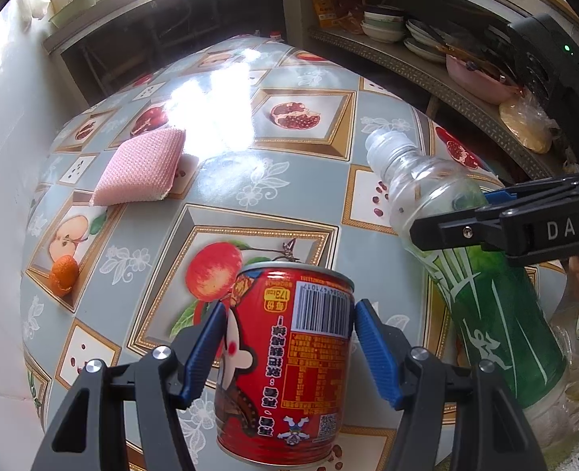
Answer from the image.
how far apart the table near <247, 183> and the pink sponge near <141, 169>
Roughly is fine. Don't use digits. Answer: ninety-nine millimetres
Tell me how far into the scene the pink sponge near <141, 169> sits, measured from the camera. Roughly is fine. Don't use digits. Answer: one hundred eighty-five millimetres
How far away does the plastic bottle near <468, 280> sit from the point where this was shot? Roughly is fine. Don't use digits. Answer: one hundred six millimetres
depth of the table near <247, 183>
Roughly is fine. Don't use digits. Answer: two hundred three millimetres
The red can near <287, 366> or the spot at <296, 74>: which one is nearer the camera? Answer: the red can near <287, 366>
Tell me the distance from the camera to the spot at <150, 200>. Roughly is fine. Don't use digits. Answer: one hundred ninety-six millimetres
